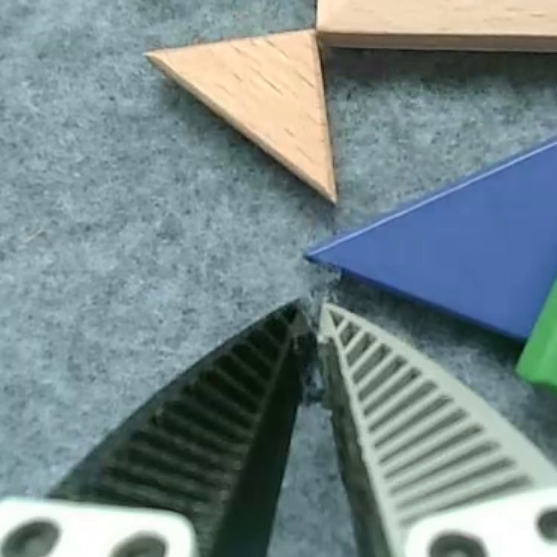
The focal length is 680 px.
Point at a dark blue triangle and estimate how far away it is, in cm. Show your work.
Pixel: (490, 232)
Endpoints: (464, 179), (531, 327)
Span in pixels = sqrt((531 - 464)**2 + (327 - 179)**2) = 162 px
Physical span ~ 3.0 cm
Depth = focal length * physical span / span in pixels = 680 * 3.0 / 162 = 12.6 cm
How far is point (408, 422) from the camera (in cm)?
9.4
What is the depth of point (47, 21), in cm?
14.6
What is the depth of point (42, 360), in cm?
14.1
